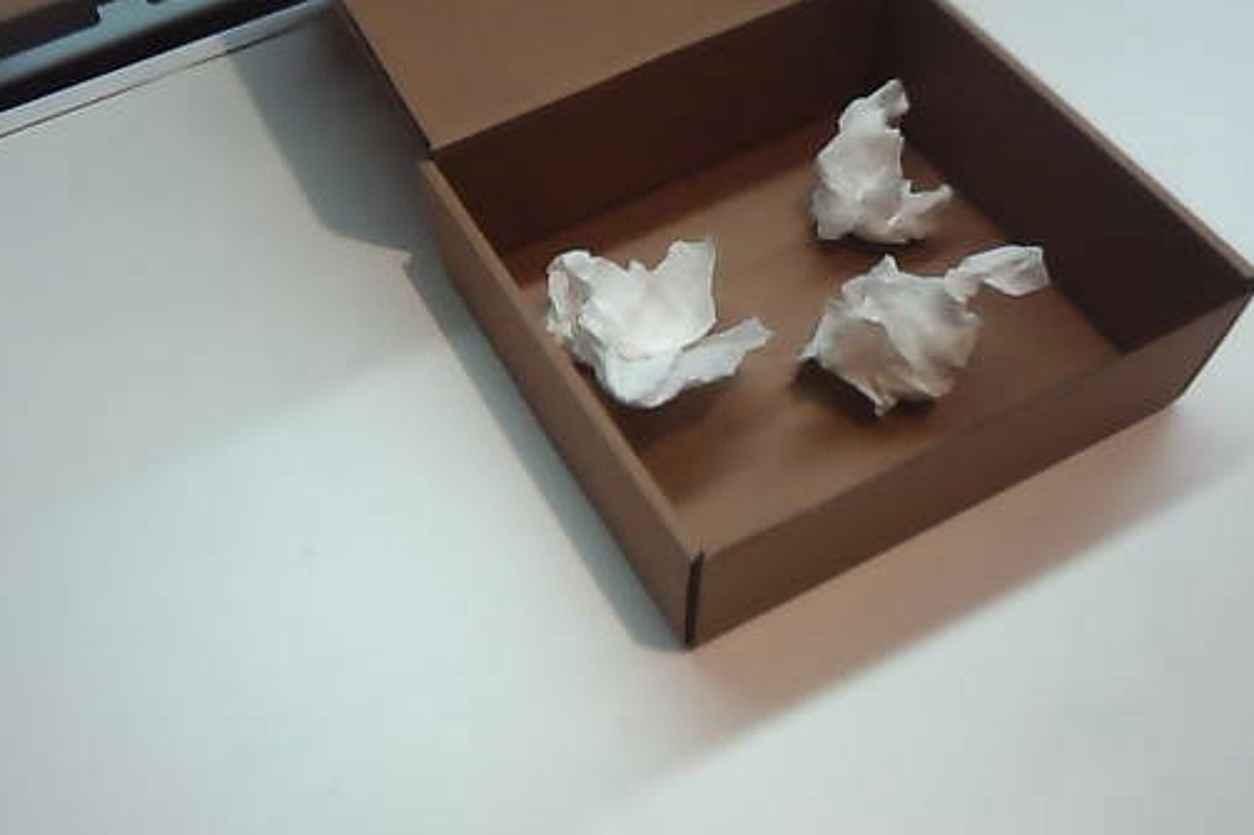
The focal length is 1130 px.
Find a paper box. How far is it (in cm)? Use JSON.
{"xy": [923, 487], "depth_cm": 34.7}
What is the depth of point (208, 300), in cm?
44.7
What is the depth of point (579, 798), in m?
0.34
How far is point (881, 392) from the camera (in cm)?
38.9
